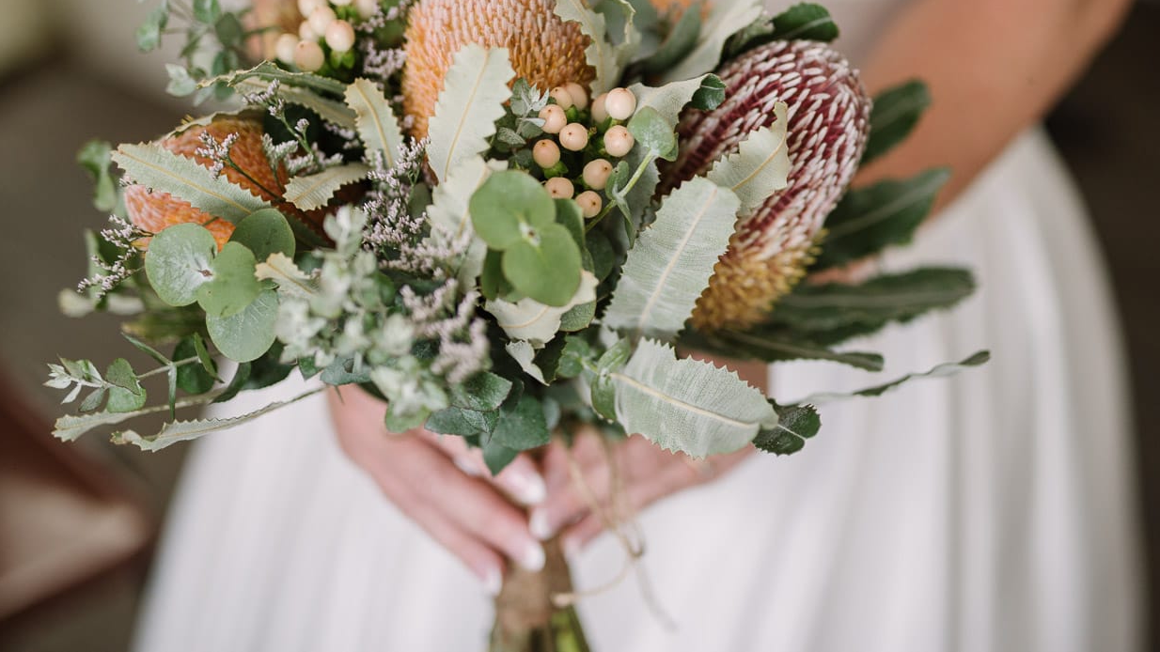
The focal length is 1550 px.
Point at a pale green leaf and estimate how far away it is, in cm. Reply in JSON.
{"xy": [687, 403], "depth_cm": 56.9}
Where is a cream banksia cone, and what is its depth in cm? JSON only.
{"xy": [808, 177], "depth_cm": 58.4}
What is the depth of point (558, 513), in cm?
77.2
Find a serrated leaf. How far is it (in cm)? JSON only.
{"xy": [199, 426], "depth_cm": 56.7}
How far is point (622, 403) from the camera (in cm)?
58.9
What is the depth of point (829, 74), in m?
0.580
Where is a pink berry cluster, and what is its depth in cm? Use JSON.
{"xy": [583, 143], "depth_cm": 56.1}
